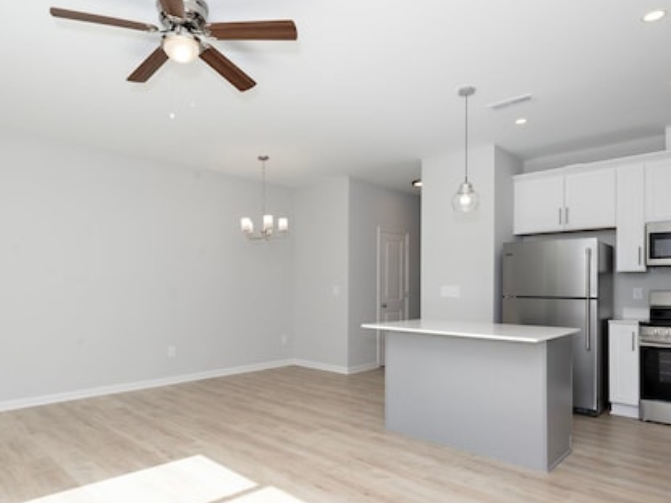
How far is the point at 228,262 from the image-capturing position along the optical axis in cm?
619

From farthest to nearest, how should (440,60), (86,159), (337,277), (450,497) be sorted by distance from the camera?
(337,277), (86,159), (440,60), (450,497)

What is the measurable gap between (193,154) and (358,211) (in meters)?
2.48

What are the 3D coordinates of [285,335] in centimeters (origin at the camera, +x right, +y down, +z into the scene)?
(-79, 129, 686)

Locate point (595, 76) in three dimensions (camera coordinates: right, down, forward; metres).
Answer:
(1.86, -1.26, 3.69)

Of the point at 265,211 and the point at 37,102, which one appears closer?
the point at 37,102

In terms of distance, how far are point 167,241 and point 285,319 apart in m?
2.23

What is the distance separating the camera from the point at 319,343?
261 inches

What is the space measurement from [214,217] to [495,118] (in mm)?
3541

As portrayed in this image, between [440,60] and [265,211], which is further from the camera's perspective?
[265,211]

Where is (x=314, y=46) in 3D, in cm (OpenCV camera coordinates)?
(-16, -130, 303)

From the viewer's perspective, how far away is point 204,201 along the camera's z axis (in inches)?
235

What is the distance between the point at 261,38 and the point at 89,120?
2602 millimetres

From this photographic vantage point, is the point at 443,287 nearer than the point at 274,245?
Yes

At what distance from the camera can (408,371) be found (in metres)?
3.74

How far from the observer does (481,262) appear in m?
5.28

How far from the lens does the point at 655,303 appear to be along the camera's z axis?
4529mm

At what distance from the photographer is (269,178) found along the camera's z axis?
654 centimetres

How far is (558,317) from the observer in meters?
4.73

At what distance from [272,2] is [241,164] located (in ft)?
10.8

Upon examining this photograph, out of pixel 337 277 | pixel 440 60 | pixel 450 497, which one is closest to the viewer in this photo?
pixel 450 497

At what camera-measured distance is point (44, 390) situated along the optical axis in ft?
14.1

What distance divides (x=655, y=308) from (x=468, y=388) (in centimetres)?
229
